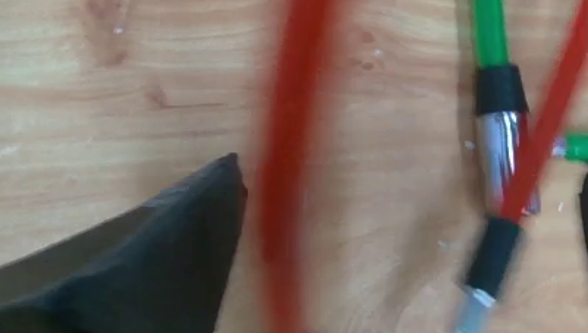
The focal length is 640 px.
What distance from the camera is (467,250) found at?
241 mm

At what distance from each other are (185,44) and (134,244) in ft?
0.46

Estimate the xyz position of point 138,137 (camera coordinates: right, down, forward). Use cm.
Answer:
(-5.1, -1.1, 22.8)

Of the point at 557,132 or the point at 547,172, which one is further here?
the point at 547,172

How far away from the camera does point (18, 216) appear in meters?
0.22

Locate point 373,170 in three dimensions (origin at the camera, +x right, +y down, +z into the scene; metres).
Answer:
(0.030, 0.002, 0.238)

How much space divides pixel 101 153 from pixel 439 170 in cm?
11.9

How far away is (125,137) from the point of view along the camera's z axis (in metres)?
0.23

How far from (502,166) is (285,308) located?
3.63 inches

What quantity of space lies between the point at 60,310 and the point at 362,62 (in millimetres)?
174

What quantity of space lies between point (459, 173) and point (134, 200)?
117mm

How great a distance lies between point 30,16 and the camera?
0.738 feet

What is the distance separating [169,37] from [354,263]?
104mm

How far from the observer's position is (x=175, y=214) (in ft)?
0.39

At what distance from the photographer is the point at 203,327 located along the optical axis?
0.449ft

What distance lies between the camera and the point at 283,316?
9.07 inches

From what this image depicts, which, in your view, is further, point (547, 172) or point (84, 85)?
point (547, 172)

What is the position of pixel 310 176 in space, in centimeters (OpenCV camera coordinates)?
(0.6, 0.3, 23.4)

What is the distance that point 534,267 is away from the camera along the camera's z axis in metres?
0.24

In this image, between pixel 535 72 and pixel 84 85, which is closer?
pixel 84 85

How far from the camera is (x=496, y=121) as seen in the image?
227 mm
